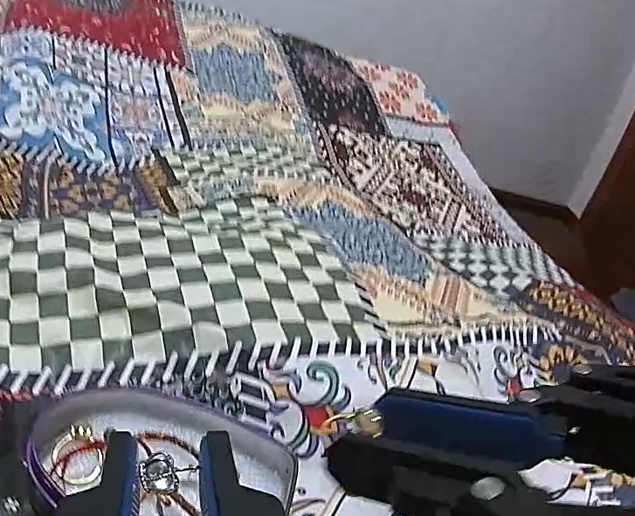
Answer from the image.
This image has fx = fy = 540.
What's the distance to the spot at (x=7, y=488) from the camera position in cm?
about 16.6 cm
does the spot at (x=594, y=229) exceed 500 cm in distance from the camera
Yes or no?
no
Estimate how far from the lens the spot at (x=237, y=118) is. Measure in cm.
about 60.0 cm
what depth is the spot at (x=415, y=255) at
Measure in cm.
about 41.5 cm
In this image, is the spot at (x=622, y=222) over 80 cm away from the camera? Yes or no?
yes
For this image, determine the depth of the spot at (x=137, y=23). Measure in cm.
about 64.0 cm
